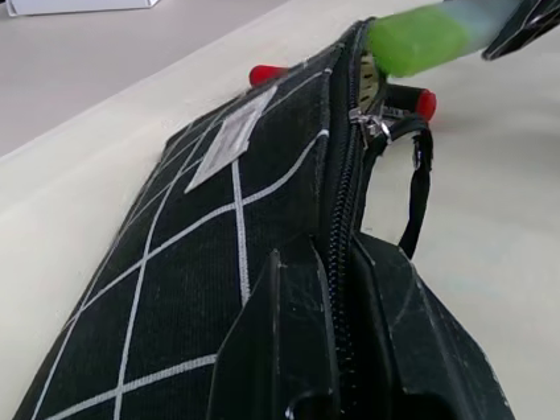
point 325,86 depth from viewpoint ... 14.0 centimeters
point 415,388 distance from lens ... 6.0 centimeters
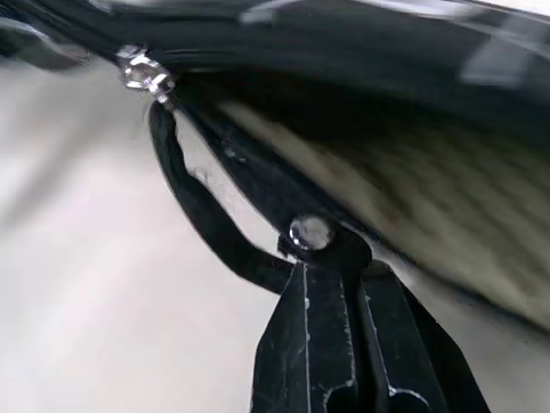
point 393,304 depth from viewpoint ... 7.1 centimeters
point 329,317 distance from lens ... 6.6 centimeters
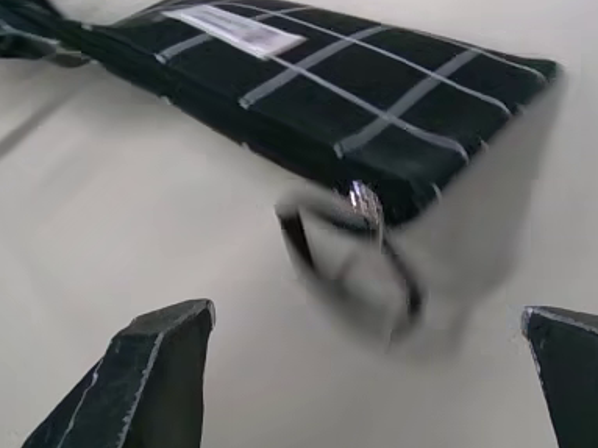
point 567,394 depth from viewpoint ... 8.5 centimeters
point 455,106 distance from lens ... 21.7 centimeters
